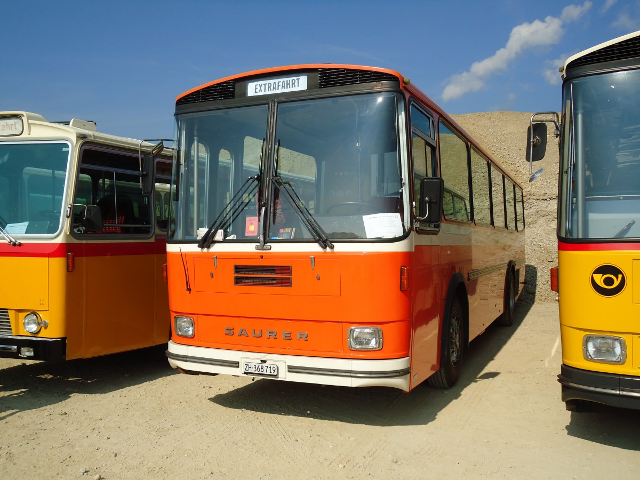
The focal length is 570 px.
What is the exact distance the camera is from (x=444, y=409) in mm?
5734

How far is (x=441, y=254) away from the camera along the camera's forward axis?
5887mm

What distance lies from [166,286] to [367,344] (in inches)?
151

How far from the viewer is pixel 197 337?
18.0 ft

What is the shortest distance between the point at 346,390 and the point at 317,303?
1942 mm

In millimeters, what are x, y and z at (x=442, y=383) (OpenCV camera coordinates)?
(1362, 1593, 6289)

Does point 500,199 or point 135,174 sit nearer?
point 135,174

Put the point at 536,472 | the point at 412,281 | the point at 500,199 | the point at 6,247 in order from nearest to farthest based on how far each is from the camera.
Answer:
1. the point at 536,472
2. the point at 412,281
3. the point at 6,247
4. the point at 500,199

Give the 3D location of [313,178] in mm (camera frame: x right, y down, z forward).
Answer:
(-54, -541, 5012)

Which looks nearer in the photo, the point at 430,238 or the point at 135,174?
the point at 430,238

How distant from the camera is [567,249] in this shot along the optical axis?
4.48m

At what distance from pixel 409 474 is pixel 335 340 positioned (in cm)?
124

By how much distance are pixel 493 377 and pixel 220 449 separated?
385 centimetres

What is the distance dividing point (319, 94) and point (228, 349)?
251 cm

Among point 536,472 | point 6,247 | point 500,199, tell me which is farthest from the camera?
point 500,199

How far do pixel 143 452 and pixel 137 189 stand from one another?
12.4 feet

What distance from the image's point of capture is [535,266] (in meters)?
15.5

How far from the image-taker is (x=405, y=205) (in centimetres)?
484

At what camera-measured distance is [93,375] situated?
743 cm

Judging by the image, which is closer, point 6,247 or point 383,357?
point 383,357

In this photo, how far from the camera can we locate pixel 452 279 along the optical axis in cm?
630

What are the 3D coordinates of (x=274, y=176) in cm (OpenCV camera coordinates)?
(-42, -58, 517)

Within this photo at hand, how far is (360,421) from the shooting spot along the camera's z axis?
536cm
